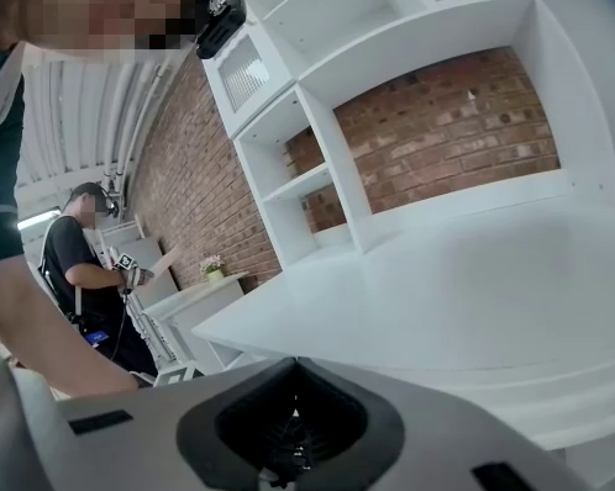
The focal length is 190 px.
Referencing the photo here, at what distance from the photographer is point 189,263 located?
1.719 m

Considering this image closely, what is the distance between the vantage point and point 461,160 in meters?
0.523

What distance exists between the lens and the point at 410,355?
134 millimetres

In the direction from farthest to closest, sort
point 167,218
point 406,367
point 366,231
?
point 167,218 > point 366,231 > point 406,367

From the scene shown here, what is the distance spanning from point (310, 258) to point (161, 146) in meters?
1.917

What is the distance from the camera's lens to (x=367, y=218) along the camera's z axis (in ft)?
1.901

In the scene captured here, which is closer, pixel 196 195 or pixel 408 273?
pixel 408 273

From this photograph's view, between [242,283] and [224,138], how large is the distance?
98.0 centimetres

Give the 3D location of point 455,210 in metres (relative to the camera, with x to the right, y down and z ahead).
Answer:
(0.465, -0.123, 0.511)

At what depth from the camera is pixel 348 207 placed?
1.529 feet

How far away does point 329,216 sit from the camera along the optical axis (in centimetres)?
83.2

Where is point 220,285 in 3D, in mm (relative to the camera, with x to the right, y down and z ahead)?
(-513, 228, 1014)

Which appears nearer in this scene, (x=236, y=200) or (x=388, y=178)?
(x=388, y=178)

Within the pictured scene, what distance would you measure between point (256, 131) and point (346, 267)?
1.743 ft

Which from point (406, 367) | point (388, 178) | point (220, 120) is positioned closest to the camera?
point (406, 367)

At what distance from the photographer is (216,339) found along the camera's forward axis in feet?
0.929

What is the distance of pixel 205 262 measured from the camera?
1.283 meters

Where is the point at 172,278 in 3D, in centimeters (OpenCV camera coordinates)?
(-185.8, 40.6, 218.4)

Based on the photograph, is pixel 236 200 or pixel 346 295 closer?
pixel 346 295

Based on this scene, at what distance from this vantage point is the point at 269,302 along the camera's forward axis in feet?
1.223

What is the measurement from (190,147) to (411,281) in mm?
1612

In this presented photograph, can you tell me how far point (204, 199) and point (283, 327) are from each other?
1.346 meters

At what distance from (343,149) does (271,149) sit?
30.6 centimetres
